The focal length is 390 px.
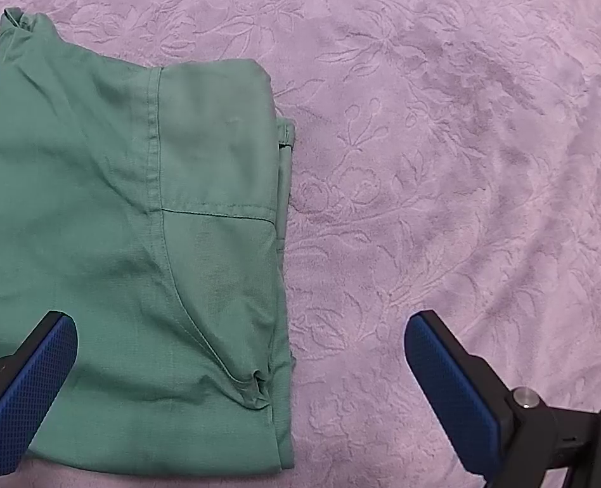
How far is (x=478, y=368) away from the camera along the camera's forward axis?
0.279 ft

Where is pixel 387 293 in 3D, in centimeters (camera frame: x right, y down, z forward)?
(6.2, 3.6, 27.5)

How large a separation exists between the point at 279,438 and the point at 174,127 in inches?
8.48

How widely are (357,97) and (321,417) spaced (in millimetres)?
246

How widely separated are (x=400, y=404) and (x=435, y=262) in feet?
0.348

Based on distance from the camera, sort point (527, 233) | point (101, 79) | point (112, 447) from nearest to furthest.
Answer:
point (112, 447) → point (101, 79) → point (527, 233)

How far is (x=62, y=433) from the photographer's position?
0.198 m

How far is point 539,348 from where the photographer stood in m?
0.270

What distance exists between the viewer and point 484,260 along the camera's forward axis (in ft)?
0.948

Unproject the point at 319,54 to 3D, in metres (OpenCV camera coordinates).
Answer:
(0.021, -0.163, 0.313)

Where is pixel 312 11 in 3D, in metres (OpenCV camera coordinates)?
(0.018, -0.215, 0.321)

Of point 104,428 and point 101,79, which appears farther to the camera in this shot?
point 101,79

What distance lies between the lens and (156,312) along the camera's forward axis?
22.0cm

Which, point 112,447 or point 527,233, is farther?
point 527,233

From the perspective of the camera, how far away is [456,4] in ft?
1.146

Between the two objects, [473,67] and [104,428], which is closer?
[104,428]

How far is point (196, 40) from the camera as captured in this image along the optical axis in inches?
11.89

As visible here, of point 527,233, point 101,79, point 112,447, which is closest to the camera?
point 112,447

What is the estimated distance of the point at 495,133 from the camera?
1.041 feet

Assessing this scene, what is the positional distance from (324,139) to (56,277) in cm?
21.9

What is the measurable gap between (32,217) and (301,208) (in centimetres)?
19.0

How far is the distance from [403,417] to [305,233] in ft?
0.489

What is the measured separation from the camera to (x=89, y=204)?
8.92 inches
